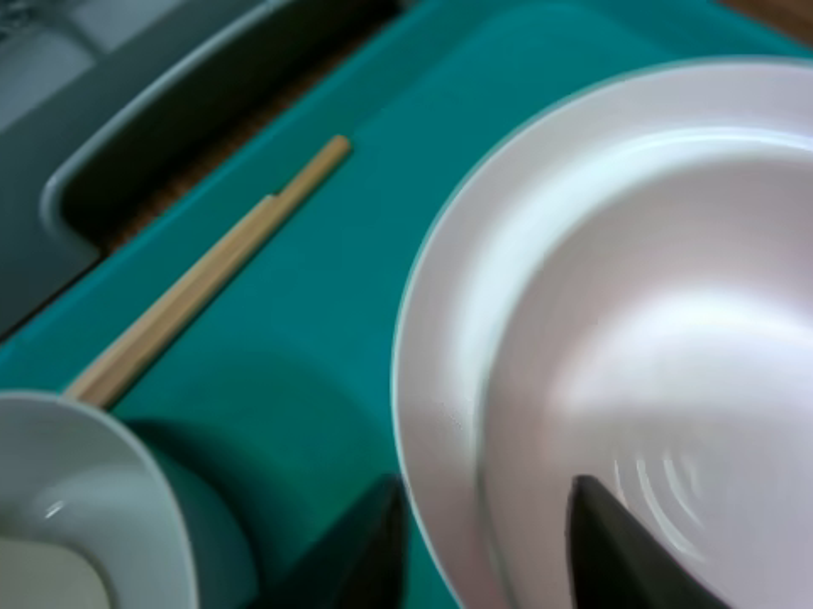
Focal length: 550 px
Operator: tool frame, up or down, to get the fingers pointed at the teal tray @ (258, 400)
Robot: down
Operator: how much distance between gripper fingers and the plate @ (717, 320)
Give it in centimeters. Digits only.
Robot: 9.2
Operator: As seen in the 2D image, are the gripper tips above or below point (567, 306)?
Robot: below
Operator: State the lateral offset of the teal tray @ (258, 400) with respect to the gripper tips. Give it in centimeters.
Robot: left 7.1
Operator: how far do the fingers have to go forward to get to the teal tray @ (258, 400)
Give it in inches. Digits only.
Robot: 2.8
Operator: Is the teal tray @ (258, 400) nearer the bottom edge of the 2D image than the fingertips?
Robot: no
